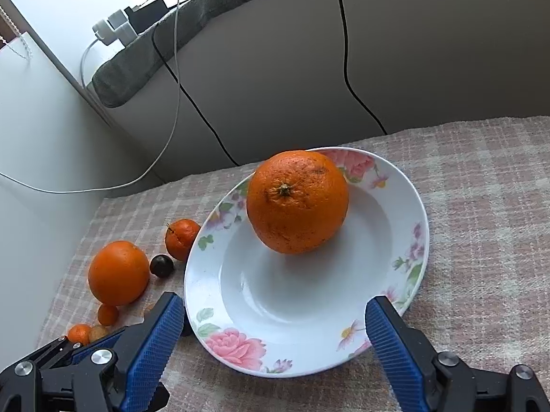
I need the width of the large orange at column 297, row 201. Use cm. 6.9
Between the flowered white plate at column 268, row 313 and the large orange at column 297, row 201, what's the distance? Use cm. 8.2
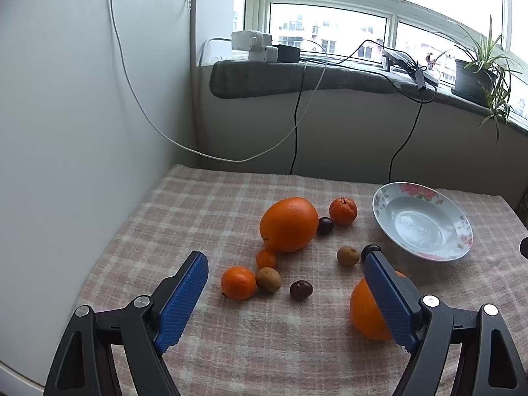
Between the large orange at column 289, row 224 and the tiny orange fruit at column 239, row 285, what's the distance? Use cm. 9.0
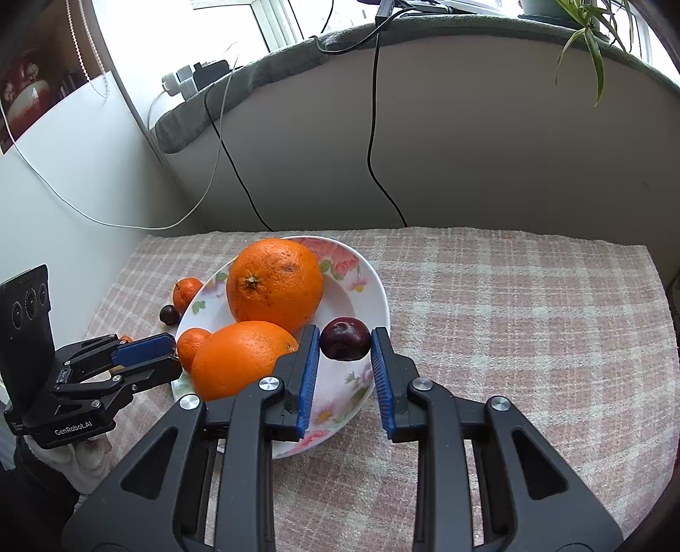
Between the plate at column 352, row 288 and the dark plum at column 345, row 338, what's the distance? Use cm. 7.5
